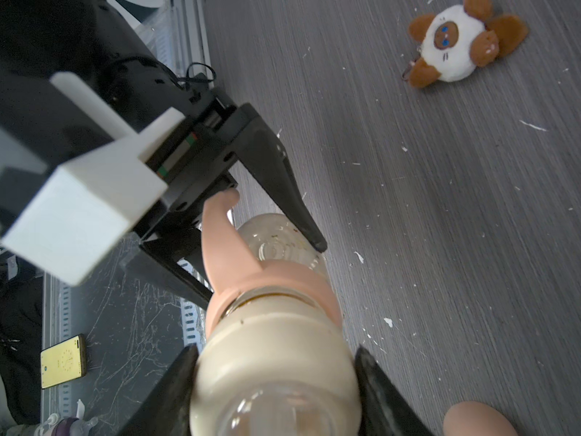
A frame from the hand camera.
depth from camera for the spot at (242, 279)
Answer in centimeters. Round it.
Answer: 10 centimeters
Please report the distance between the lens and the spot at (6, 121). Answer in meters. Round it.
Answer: 0.05 meters
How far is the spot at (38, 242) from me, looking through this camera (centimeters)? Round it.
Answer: 6 centimeters
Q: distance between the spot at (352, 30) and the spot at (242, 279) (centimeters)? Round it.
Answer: 38 centimeters
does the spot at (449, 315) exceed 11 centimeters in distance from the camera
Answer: yes
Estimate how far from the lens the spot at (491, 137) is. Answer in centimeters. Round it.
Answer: 27 centimeters
